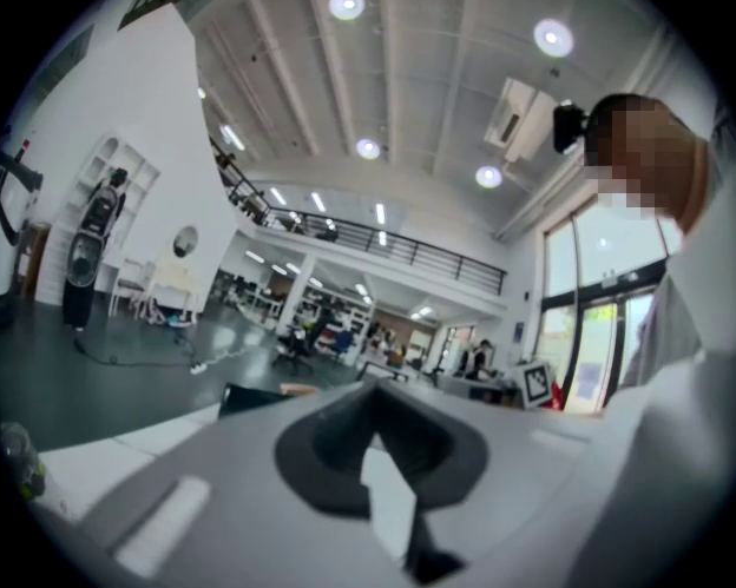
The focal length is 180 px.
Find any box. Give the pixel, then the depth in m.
251,401, 0.41 m

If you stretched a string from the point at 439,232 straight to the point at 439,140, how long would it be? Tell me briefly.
Close to 2.40 m.

